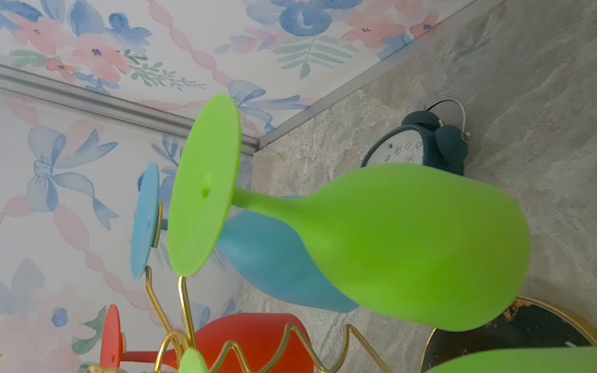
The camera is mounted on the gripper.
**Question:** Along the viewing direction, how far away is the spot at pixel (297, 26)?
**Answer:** Approximately 54.7 centimeters.

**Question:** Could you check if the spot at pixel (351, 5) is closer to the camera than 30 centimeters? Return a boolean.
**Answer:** False

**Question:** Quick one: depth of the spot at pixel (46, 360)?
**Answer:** Approximately 58.1 centimeters.

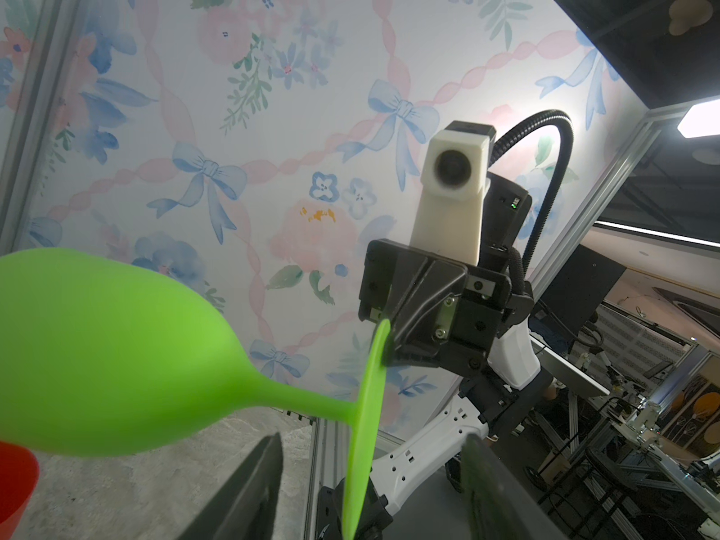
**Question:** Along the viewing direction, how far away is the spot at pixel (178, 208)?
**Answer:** Approximately 63.6 centimeters.

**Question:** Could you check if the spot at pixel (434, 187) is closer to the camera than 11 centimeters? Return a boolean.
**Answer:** False

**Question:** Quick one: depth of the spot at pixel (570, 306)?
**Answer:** Approximately 78.5 centimeters.

